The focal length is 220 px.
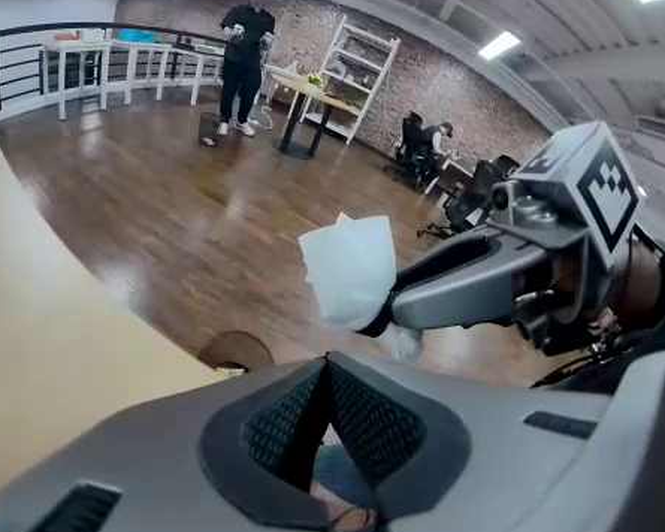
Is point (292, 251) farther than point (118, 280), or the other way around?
point (292, 251)

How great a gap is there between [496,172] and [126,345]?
7.191 feet

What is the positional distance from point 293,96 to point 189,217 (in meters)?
3.999

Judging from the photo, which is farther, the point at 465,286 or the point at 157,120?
the point at 157,120

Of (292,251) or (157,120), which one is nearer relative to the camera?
(292,251)

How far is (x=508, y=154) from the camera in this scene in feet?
11.478

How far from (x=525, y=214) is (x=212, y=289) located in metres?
1.081

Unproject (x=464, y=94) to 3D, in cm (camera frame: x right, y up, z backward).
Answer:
(245.5, 302.5, -308.7)

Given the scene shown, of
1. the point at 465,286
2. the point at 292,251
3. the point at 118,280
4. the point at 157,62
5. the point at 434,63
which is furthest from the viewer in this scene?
the point at 434,63

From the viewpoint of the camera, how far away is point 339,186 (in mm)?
2273

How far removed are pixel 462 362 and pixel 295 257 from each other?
1278 mm

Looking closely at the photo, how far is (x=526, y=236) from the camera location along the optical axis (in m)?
0.117

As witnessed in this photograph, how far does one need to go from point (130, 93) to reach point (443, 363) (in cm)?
403.7

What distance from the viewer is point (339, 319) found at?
5.34 inches

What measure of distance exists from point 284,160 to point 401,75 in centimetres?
306.1

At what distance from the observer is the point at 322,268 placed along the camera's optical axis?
12.8 centimetres

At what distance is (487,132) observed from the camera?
3.371m

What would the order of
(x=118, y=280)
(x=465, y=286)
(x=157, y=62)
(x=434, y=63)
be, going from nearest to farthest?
(x=465, y=286) → (x=118, y=280) → (x=157, y=62) → (x=434, y=63)

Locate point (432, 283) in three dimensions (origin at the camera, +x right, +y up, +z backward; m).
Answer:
(0.060, -0.011, -0.131)

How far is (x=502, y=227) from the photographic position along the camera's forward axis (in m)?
0.147

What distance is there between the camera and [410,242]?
6.811 feet

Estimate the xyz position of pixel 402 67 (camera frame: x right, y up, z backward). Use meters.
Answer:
(1.315, 3.489, -3.047)

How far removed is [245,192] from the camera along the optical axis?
1.532 m
